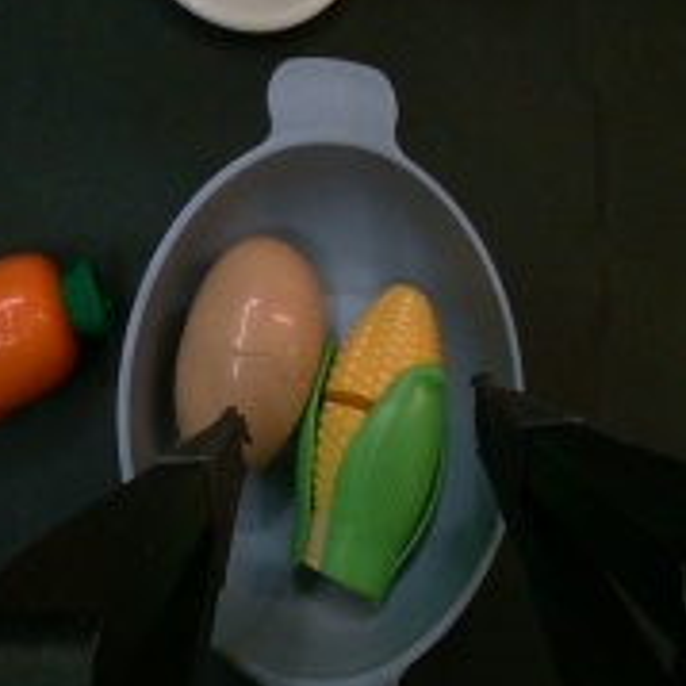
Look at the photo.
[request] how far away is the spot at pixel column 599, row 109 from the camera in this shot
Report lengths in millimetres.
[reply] 286
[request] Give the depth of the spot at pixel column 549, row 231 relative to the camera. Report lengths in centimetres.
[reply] 27.8
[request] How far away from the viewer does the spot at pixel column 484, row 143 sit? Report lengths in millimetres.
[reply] 273
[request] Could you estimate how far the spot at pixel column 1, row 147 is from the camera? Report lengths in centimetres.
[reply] 22.8
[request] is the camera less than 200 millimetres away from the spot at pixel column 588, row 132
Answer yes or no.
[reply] no
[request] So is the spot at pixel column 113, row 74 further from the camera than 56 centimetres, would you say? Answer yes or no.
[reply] no
